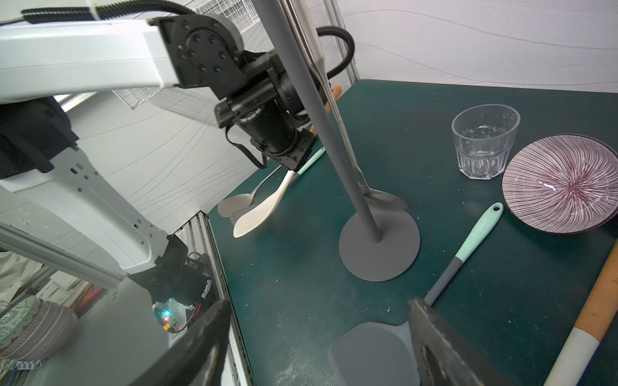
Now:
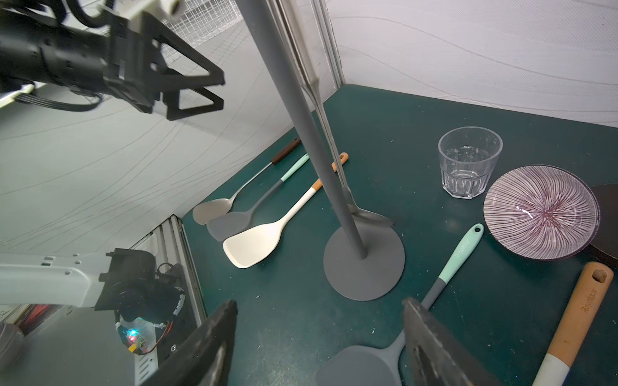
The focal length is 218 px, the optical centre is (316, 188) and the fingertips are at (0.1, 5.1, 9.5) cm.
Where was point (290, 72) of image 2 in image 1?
[295, 50]
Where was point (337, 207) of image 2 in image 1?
[351, 191]
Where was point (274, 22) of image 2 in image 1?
[280, 6]
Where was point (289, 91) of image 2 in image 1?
[297, 70]
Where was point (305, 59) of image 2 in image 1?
[309, 39]
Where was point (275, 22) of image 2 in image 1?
[281, 6]
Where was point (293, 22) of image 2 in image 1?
[298, 9]
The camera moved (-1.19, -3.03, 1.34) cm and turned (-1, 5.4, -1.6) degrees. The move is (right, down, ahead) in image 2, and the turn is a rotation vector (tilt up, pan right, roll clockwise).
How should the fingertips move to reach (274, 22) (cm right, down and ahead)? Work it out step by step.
In image 1: (280, 6)
Lens distortion: small, but non-square pixels can throw off triangulation
Depth ≈ 15.2 cm
Right of the camera ≈ -3.0 cm
Down from the camera ≈ -10.9 cm
Offset = (right, down, depth) - fingertips = (-3.0, -10.9, 15.2) - (0.1, 5.1, 9.5) = (-3.1, -16.0, 5.7) cm
If I closed now, would that point be between the fingertips? no
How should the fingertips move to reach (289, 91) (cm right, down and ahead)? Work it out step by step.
In image 1: (297, 70)
Lens distortion: small
With the camera's turn undone = (297, 70) rotated by (1, -5.4, 1.6) degrees = (279, 63)
Shift in y = 63 - 91 = -28 px
Pixels from centre = 63 - 188 = -125 px
Depth = (focal length × move down - pixels from centre × move ahead) / shift = (218 × (-3.03) - (-125) × 1.34) / (-28) = (-660.54 - (-167.5)) / (-28) = -493.04 / (-28) = 17.6 cm
Right of the camera ≈ -2.2 cm
Down from the camera ≈ -7.4 cm
Offset = (right, down, depth) - fingertips = (-2.2, -7.4, 17.6) - (0.1, 5.1, 9.5) = (-2.3, -12.5, 8.1) cm
If I closed now, would that point be between the fingertips? no
